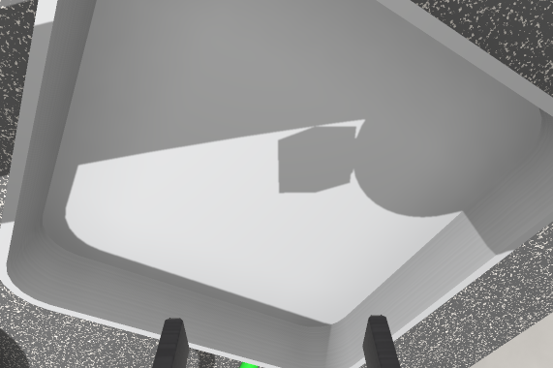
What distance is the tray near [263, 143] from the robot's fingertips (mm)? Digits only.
74
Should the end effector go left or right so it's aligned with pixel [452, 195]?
right
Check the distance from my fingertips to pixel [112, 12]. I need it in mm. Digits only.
120
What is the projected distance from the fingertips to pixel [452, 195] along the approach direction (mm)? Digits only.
68
